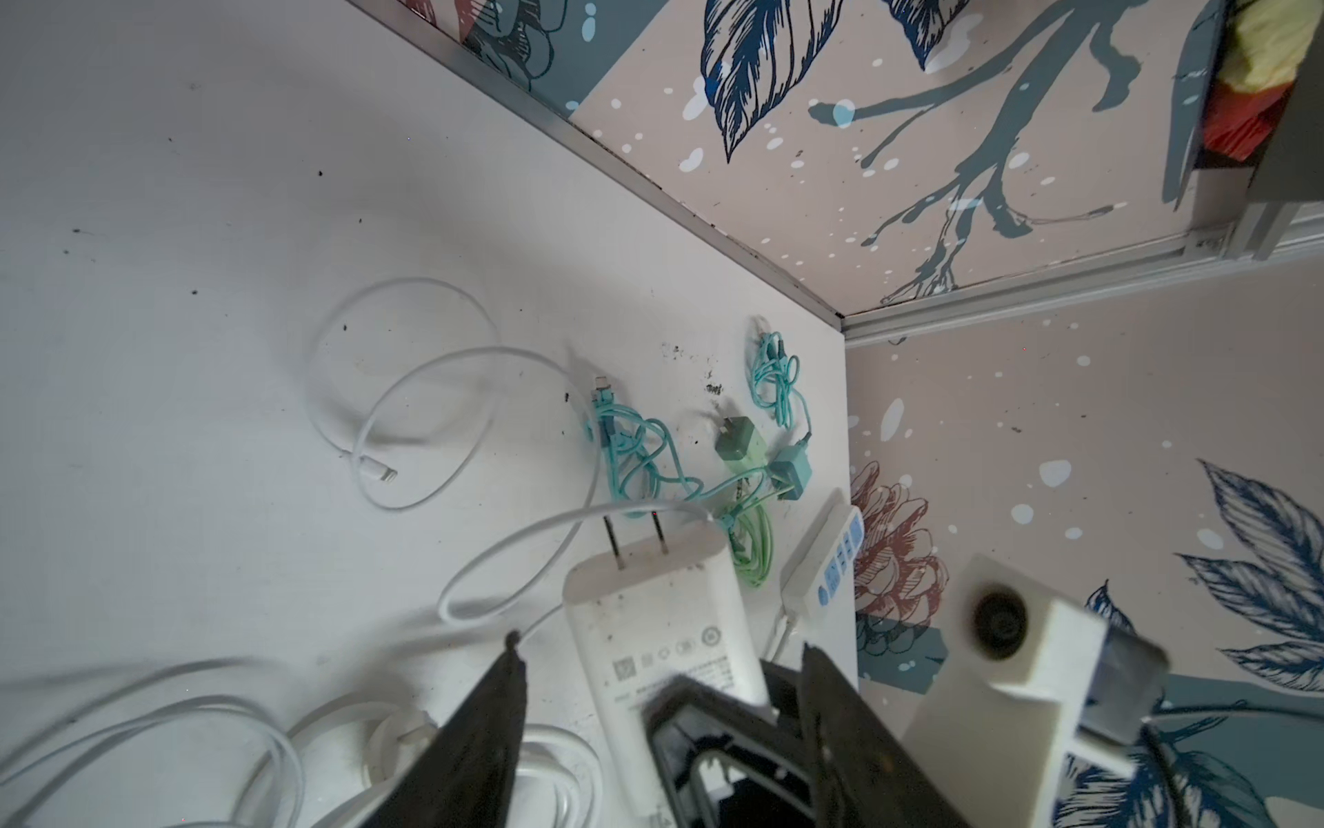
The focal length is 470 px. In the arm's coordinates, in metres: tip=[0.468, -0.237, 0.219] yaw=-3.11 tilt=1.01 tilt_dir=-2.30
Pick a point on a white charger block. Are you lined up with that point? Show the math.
White charger block: pixel (655, 610)
Spot straight below the gripper: (347, 575)
Gap right in the image ≈ 0.016 m
Gap up in the image ≈ 0.006 m (measured in the arm's xy plane; from this camera angle, the point appears below the landing spot)
Image right, in the arm's axes = (cos(yaw), sin(yaw)) = (cos(-3.11), sin(-3.11)) = (-1.000, -0.032)
Image up, in the arm's axes = (-sin(yaw), cos(yaw)) = (0.032, -1.000)
Move = gap right × image right + gap up × image up = 0.016 × (-1.000, -0.032) + 0.006 × (0.032, -1.000) = (-0.016, -0.007) m
Target = tip + move = (0.468, -0.237) + (-0.016, -0.007) = (0.452, -0.244) m
Length of the move = √((-0.016)² + (-0.007)²) = 0.017 m
Lined up (within 0.02 m)? 0.017 < 0.02, so yes
